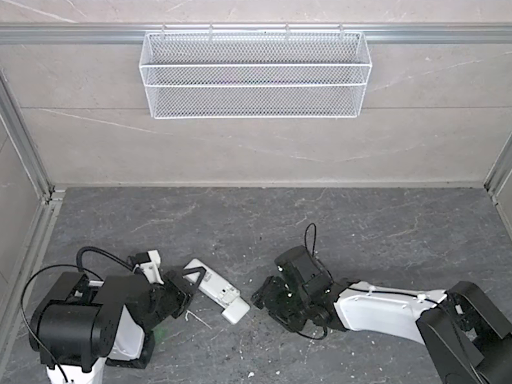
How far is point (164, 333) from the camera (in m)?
0.97
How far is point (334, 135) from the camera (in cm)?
114.5
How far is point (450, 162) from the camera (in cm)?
121.7
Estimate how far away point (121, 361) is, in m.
0.80
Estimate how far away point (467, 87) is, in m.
1.05
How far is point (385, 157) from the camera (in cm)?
119.5
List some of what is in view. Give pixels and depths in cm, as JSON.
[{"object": "white wire mesh basket", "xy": [323, 78], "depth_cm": 90.2}]
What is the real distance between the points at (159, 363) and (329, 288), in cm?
39.1
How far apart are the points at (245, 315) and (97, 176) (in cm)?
56.6
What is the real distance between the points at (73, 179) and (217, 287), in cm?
52.9
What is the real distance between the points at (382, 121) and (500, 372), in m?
0.72
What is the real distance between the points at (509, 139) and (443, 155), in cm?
15.5
